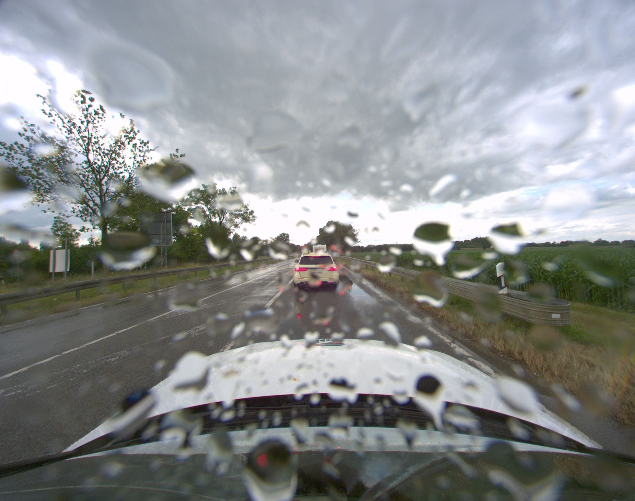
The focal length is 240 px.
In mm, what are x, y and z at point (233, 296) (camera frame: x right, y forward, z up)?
(-3086, 8267, -1634)

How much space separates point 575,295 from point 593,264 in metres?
1.45

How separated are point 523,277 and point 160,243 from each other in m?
24.3

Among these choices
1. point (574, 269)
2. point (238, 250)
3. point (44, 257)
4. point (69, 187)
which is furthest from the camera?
point (238, 250)

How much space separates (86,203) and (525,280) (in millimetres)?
26281

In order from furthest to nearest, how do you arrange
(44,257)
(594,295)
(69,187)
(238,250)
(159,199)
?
(238,250) > (44,257) > (159,199) > (69,187) > (594,295)

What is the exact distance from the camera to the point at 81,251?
27.4 meters

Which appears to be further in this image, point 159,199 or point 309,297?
point 159,199

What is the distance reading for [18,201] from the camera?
15.3 metres

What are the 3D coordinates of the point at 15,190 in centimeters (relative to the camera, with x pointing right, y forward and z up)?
(-1722, 1333, 323)

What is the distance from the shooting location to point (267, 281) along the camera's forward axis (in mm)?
12404

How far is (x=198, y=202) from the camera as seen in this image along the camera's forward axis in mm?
28172

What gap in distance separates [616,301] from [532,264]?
3484mm

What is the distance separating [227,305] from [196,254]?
55069 millimetres

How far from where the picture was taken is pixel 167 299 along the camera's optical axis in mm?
8041

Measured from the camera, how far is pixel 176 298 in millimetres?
8300

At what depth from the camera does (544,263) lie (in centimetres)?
1173

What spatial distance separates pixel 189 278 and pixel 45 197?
9979 mm

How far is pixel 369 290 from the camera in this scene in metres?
8.83

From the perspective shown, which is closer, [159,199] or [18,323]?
[18,323]

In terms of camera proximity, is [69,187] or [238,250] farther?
[238,250]

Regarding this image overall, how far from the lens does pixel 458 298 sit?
622 cm

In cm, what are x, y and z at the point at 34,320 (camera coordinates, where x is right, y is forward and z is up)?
(-741, 612, -182)
